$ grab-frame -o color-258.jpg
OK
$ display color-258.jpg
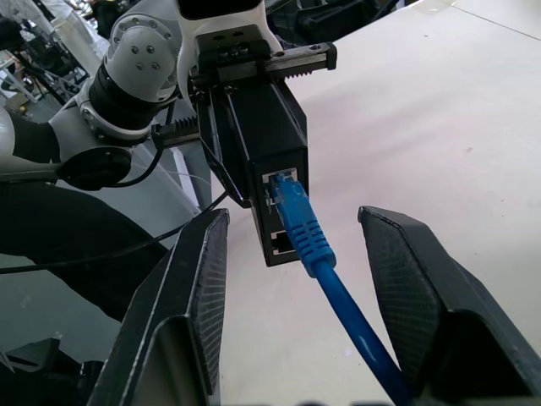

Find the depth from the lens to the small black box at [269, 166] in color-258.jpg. Close to 4.6 inches.
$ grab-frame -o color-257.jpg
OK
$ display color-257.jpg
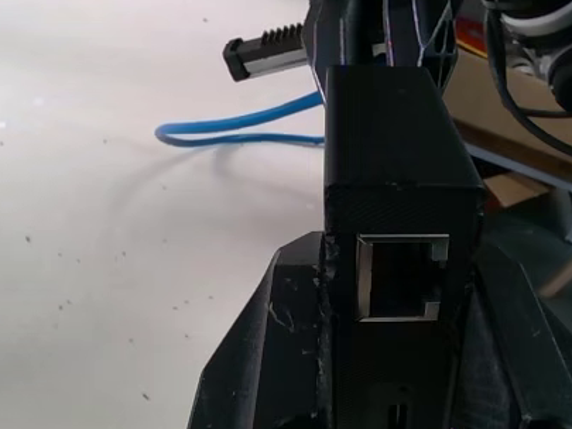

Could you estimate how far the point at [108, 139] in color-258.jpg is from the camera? Roughly 10.8 inches from the viewpoint.
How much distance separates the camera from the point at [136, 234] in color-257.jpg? Around 10.6 inches.
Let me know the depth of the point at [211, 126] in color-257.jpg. It's roughly 13.6 inches from the lens.
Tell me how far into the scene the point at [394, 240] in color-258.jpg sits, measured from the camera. About 3.1 inches from the camera.
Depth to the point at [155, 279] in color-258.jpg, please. About 2.6 inches from the camera.
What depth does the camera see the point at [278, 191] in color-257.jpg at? Roughly 12.8 inches from the viewpoint.
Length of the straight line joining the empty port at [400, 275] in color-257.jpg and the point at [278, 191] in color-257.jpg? It comes to 9.9 inches.
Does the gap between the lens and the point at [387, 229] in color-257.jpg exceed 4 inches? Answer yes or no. No.
